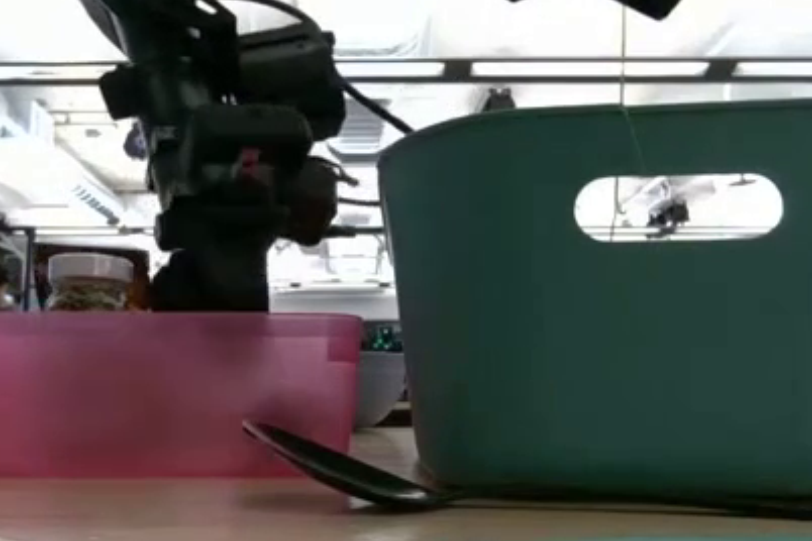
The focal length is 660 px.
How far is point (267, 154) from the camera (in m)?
0.355
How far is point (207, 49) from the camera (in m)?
0.429
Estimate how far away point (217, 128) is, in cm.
30.9
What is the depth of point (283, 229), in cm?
43.4
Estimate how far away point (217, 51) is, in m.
0.434
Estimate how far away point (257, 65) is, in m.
0.416
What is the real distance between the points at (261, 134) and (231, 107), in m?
0.020
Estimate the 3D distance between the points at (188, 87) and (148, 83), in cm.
2.8
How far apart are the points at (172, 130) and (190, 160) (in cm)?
8.8
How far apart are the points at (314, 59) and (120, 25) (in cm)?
12.4
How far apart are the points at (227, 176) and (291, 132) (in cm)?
4.8
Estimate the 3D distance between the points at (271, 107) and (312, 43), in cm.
12.3
